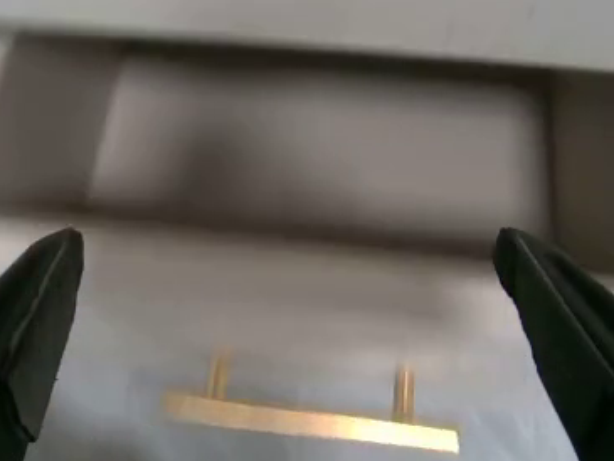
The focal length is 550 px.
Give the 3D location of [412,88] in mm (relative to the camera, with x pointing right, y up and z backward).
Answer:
(74, 101, -407)

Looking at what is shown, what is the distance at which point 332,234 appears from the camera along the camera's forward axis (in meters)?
0.375

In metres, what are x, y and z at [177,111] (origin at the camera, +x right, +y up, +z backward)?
(-0.095, 0.086, -0.397)

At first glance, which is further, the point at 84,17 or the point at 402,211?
the point at 402,211

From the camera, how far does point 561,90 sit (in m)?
0.373

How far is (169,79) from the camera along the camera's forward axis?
15.82 inches

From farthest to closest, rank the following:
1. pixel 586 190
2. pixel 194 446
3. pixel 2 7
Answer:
pixel 194 446 > pixel 586 190 > pixel 2 7

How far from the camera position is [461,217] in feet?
1.252

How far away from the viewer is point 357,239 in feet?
1.223

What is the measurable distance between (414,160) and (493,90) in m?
0.077

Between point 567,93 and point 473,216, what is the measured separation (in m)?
0.094

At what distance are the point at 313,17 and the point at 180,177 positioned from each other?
0.705 ft

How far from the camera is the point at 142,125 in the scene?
1.284 ft

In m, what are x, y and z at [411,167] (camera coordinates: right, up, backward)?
(0.071, 0.043, -0.393)

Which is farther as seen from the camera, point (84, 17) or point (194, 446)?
point (194, 446)

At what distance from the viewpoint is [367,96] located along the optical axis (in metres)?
0.407

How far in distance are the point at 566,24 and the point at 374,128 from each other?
208 mm

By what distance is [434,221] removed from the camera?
381mm

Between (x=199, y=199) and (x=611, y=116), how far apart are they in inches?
9.88

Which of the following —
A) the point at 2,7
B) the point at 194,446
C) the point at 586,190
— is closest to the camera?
the point at 2,7

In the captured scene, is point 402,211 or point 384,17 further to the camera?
point 402,211

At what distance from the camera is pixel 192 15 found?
0.193 metres

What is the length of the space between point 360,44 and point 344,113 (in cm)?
19.8
